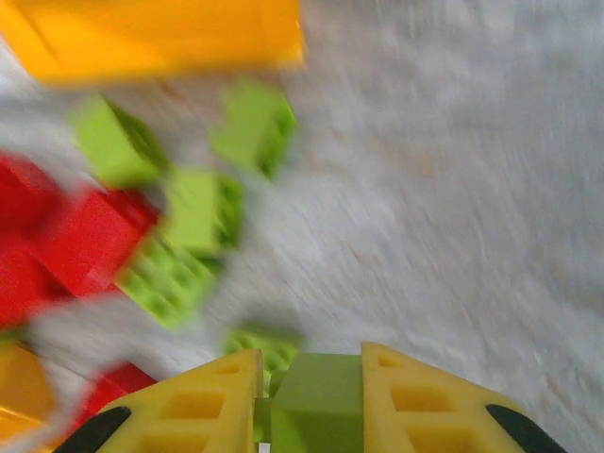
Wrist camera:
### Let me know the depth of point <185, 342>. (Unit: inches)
Approx. 6.8 in.

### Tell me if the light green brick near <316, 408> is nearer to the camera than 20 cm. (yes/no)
Yes.

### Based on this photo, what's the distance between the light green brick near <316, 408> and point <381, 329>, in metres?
Approx. 0.094 m.

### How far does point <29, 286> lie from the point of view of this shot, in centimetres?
Approx. 15.2 cm.

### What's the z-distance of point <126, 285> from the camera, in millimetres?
Approx. 156 mm.

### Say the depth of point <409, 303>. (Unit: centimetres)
Approx. 15.9 cm.

